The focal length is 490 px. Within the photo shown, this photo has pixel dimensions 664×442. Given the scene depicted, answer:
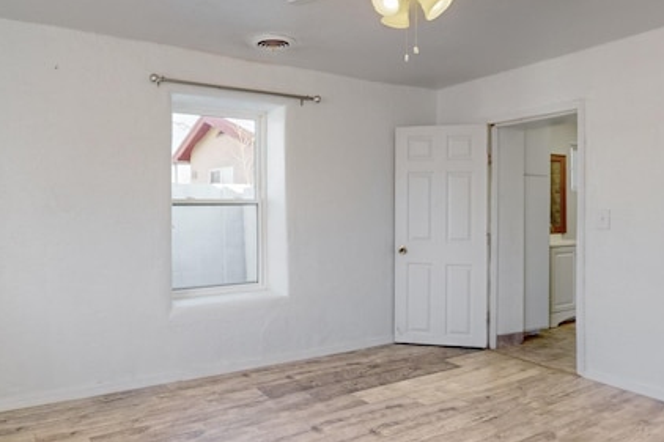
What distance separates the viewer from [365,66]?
12.8 ft

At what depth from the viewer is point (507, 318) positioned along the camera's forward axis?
458 cm

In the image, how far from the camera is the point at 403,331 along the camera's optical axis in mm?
4517

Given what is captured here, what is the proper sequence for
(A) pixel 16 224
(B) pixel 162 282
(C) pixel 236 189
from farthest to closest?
(C) pixel 236 189, (B) pixel 162 282, (A) pixel 16 224

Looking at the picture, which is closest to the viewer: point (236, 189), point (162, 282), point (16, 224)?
point (16, 224)

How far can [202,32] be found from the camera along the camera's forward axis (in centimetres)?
305

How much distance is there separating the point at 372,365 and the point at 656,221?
217 cm

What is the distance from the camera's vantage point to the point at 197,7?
266cm

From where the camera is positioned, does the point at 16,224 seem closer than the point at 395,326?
Yes

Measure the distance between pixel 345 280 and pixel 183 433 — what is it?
1.95 m

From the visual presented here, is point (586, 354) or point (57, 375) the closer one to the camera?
point (57, 375)

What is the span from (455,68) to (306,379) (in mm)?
2695

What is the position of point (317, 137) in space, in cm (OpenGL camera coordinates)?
(-13, 70, -407)

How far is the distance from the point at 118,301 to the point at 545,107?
3.44 meters

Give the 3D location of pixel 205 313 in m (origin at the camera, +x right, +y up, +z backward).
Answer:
(-0.93, -0.68, -3.57)

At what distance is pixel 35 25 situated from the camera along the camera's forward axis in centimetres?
286

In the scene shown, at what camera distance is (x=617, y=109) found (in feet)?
11.4

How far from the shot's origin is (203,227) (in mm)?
3823

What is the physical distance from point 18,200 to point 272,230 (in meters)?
1.88

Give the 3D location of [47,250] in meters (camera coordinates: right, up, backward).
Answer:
(-1.77, -0.19, -2.96)

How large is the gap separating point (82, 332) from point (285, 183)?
1815 millimetres

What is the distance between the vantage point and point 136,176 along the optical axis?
325 cm
